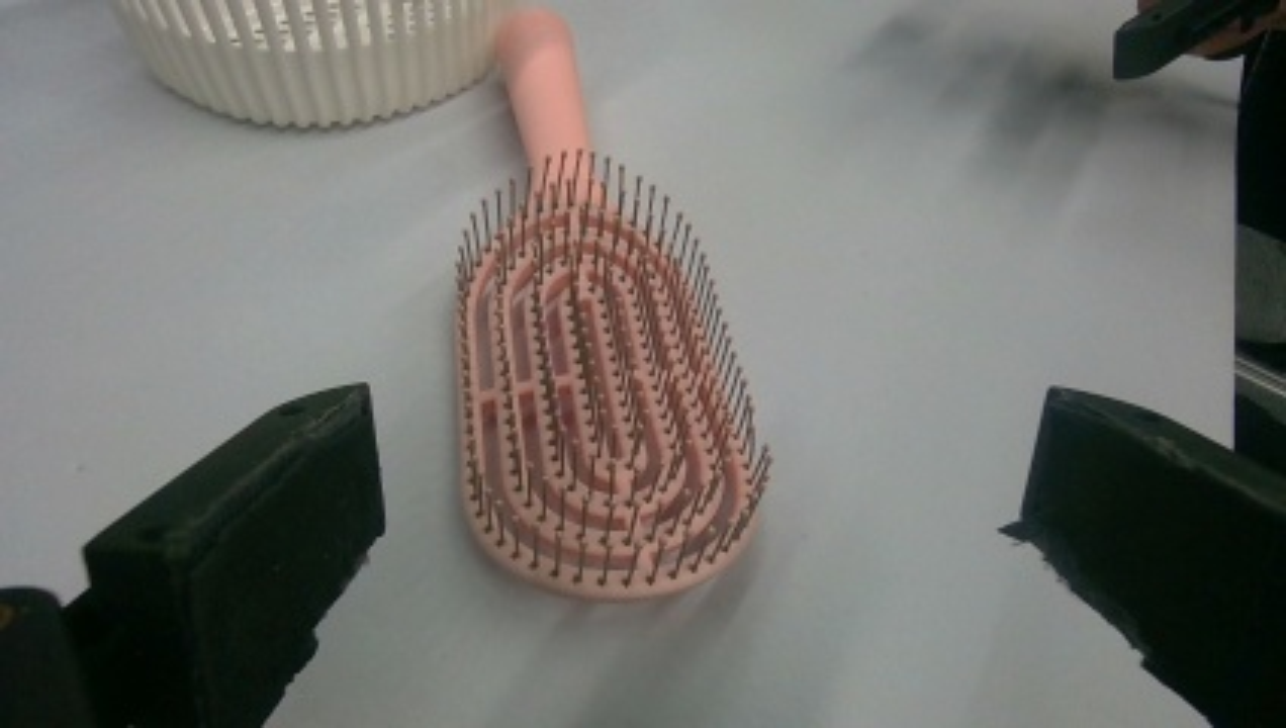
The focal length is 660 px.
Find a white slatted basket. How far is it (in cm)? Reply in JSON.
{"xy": [280, 62], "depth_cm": 20.9}
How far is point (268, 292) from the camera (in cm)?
18.9
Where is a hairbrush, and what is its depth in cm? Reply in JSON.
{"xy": [614, 456], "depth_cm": 16.3}
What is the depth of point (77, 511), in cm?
14.4
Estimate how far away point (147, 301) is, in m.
0.181
